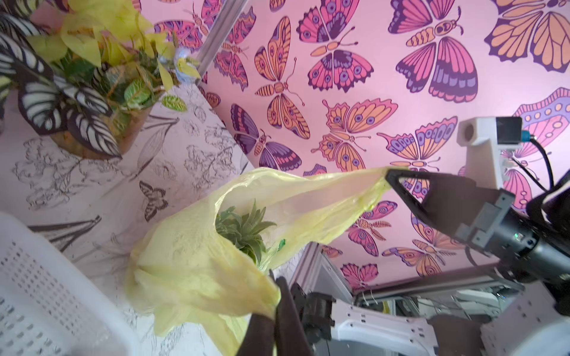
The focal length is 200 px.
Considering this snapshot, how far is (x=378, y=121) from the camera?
1.795 feet

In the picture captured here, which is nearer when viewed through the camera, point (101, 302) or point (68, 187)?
point (101, 302)

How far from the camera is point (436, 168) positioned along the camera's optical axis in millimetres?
525

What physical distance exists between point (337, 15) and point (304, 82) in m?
0.167

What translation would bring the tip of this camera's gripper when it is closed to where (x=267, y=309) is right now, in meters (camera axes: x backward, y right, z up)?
(0.024, -0.003, 0.005)

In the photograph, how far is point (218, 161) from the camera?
645mm

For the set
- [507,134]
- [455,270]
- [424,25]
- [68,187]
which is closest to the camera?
[507,134]

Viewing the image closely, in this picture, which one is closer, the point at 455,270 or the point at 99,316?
the point at 99,316

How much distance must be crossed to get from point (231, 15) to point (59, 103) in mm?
538

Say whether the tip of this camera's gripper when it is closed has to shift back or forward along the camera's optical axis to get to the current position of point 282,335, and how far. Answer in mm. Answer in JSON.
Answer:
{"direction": "back", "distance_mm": 35}

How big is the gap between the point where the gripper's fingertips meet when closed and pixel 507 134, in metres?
0.308

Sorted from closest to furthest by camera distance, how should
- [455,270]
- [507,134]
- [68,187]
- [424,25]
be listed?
1. [507,134]
2. [68,187]
3. [424,25]
4. [455,270]

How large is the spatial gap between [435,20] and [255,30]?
18.01 inches

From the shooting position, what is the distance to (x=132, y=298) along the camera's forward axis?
0.348 metres

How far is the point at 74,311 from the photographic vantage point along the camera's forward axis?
24.1 centimetres

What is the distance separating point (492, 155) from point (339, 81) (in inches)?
15.84

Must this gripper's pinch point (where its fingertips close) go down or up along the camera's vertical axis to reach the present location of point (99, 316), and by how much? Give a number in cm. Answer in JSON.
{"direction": "down", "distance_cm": 11.8}

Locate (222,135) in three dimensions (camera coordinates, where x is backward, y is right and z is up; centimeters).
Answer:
(-71.0, -18.9, 13.0)

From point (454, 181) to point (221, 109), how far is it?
28.61 inches

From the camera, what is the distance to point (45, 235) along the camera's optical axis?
0.322 metres

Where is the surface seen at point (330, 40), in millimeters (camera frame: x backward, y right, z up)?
(-532, 147, 334)

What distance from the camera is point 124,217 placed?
406 mm

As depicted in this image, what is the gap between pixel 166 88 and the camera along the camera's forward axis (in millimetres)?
341

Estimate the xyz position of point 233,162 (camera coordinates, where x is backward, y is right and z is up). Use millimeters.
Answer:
(-686, -144, 38)

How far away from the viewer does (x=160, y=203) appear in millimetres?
464

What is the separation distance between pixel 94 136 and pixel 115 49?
0.518 feet
